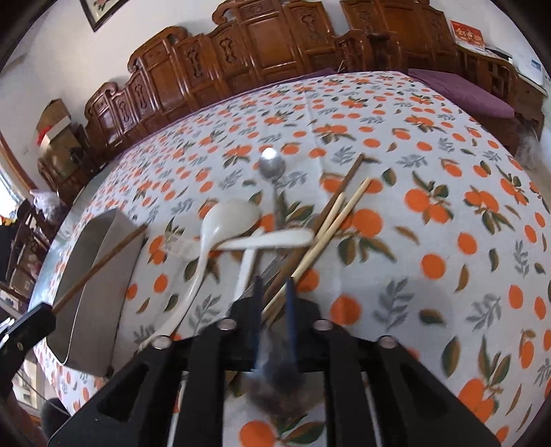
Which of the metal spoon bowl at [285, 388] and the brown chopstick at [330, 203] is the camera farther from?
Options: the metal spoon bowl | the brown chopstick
the brown chopstick
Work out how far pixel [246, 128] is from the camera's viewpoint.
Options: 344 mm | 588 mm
344 mm
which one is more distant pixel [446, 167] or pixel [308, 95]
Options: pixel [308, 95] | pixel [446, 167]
pixel [308, 95]
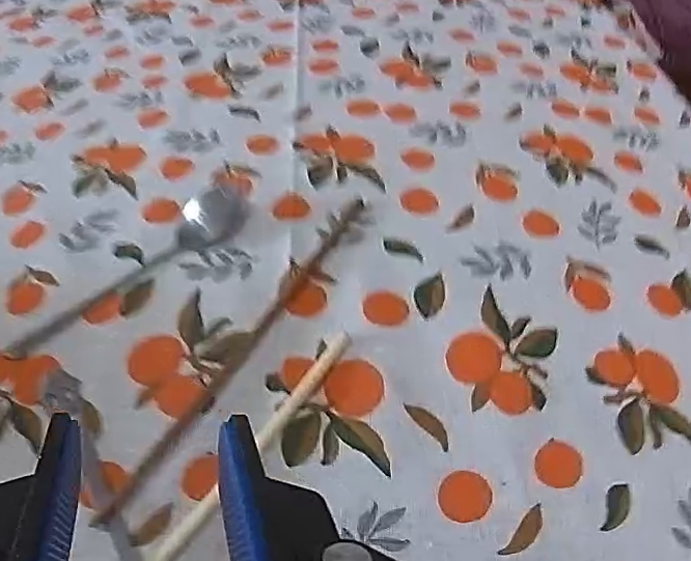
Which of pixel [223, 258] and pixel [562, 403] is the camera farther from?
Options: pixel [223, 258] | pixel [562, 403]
pixel [223, 258]
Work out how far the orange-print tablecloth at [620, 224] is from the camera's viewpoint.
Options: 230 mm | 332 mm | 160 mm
332 mm
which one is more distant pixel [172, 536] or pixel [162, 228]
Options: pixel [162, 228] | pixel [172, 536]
pixel [162, 228]
